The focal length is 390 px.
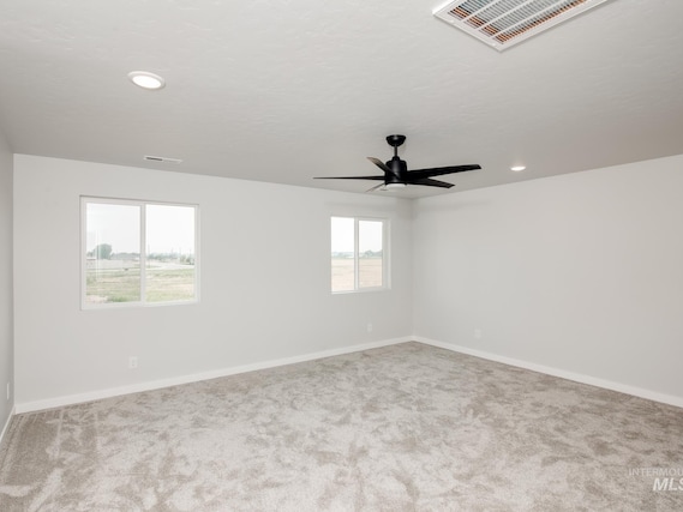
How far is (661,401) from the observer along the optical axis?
155 inches

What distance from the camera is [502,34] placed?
1.74 m

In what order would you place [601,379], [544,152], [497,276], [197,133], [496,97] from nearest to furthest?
[496,97], [197,133], [544,152], [601,379], [497,276]

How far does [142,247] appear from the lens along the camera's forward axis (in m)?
4.30

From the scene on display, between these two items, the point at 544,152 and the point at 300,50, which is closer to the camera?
the point at 300,50

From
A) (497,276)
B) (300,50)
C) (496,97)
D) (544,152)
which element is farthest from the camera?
(497,276)

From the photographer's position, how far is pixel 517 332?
520cm

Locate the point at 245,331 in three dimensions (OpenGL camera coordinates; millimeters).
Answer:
(-1230, -966, -4893)

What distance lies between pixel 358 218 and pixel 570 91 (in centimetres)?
391

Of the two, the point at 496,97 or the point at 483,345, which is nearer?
the point at 496,97

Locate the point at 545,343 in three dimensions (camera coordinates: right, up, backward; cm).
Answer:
(257, -110, -491)

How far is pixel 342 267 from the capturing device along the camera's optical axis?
5951mm

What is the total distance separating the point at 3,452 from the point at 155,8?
3.25 metres

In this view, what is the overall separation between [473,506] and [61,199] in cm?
437

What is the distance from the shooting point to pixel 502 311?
5368mm

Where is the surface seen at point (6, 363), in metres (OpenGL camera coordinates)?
(-2.81, -0.91, -3.17)

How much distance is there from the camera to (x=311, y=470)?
8.61 feet

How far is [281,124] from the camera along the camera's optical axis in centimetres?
286

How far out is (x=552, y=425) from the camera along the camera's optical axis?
3.37m

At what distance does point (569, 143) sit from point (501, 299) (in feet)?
8.36

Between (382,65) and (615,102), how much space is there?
1.62m

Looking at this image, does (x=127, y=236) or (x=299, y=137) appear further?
(x=127, y=236)

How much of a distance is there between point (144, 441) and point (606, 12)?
12.7 ft
